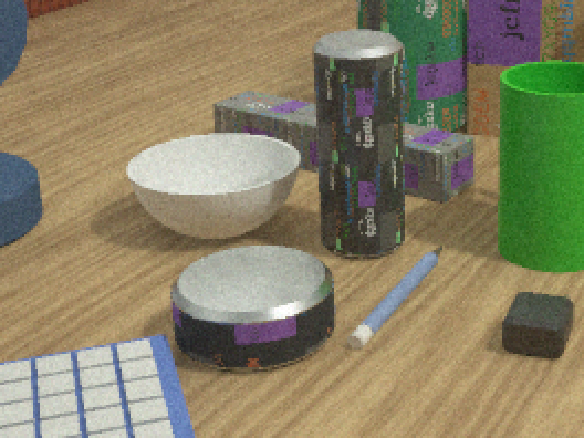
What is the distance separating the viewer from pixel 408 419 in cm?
53.9

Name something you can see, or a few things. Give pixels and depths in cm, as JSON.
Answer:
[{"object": "can", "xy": [359, 142], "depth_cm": 66.3}, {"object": "mug", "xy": [556, 164], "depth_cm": 63.9}, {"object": "jar", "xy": [425, 29], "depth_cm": 84.8}, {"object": "pen", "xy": [392, 299], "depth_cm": 63.1}]

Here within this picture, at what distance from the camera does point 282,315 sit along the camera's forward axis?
575 mm

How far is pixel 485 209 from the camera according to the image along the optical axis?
759mm

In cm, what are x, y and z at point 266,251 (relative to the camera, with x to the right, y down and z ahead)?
(-1.3, 1.8, 63.7)

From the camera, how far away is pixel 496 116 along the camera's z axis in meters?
0.881

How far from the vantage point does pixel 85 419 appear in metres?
0.535

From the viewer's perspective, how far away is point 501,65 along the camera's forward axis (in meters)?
0.862

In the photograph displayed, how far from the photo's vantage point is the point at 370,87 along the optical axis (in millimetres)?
650

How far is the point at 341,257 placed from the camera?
27.69 inches
